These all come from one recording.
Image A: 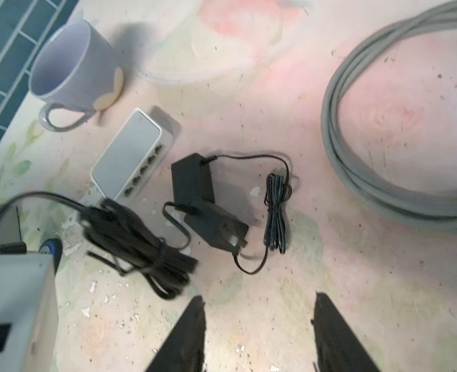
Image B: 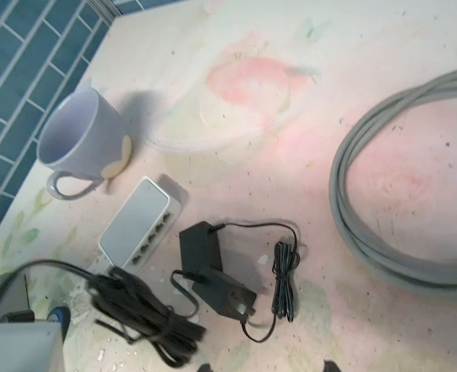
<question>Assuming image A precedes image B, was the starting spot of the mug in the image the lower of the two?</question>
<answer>No</answer>
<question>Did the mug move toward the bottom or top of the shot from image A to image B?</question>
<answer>Bottom</answer>
